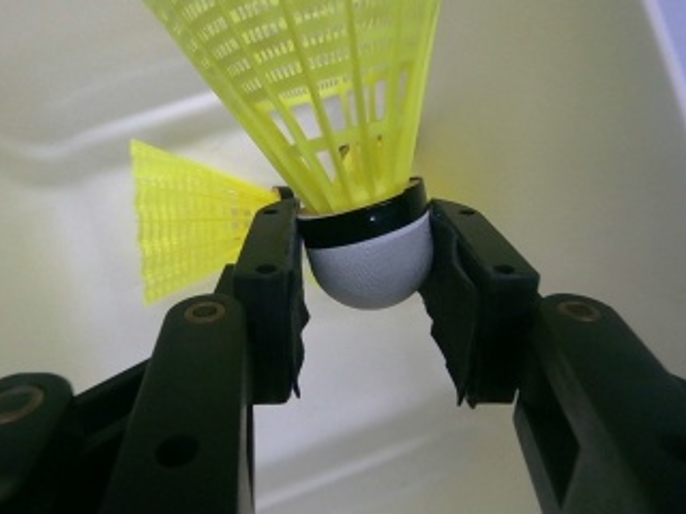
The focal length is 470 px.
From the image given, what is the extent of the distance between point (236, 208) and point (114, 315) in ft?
0.27

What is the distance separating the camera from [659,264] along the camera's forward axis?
23.0 cm

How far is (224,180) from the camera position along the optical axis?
18.0 centimetres

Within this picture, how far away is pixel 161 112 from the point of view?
21.2 centimetres

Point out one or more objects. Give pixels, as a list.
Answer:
- yellow shuttlecock (350, 140)

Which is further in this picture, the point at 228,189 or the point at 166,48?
the point at 166,48

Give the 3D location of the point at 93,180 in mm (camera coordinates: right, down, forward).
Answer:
(-114, -35, 208)

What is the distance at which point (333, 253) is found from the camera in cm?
9.8

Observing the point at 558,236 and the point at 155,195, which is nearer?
the point at 155,195

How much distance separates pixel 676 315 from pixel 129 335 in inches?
10.45

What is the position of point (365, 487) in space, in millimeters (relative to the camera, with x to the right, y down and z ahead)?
(10, 107, 216)

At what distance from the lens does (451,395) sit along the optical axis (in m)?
0.22

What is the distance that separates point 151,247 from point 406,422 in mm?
140

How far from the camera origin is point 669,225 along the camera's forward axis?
22.6cm

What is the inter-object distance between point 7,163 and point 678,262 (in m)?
0.32

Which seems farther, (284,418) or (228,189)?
(284,418)

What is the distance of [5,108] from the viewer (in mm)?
196

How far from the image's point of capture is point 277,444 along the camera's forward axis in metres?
0.21
